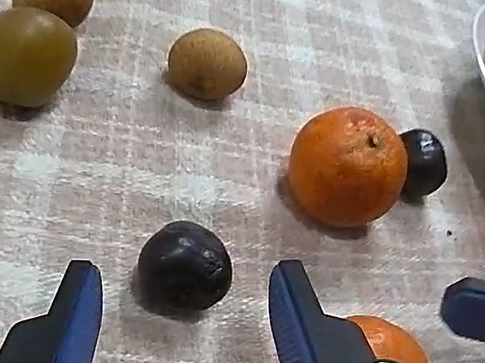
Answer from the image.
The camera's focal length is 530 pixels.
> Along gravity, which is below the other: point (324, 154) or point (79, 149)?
point (79, 149)
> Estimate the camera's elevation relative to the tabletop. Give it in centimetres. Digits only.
13.4
